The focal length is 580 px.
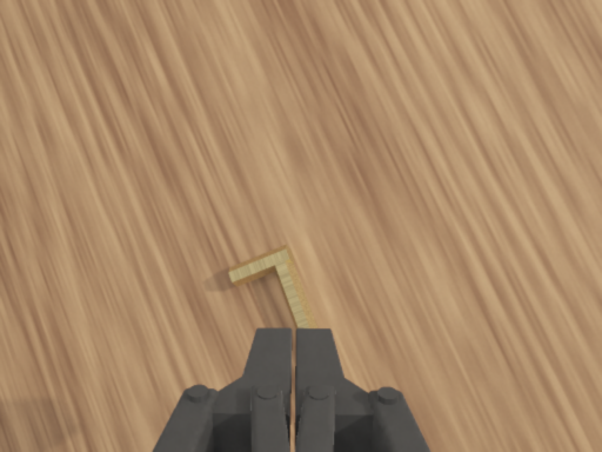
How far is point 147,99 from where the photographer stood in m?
0.251

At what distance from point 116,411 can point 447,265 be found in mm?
151

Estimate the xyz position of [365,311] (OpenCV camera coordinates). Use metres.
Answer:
(0.025, 0.033, 0.223)

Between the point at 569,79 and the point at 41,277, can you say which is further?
the point at 41,277

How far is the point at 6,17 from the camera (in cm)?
27.1

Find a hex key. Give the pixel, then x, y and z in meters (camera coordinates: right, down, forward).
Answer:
(285,277), at (-0.006, 0.020, 0.224)

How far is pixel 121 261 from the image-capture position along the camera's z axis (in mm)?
250

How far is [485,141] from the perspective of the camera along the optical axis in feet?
0.704

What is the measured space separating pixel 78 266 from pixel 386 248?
13.5 cm

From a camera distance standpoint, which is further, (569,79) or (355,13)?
(355,13)

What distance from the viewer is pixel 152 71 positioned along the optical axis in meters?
0.251

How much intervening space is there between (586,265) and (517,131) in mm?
53

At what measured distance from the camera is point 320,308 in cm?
22.7

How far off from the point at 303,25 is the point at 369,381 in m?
0.143

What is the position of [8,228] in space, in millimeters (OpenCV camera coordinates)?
(-134, 1, 265)

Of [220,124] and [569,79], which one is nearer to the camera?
[569,79]

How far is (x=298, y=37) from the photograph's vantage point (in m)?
0.235

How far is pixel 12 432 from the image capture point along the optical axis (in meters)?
0.259
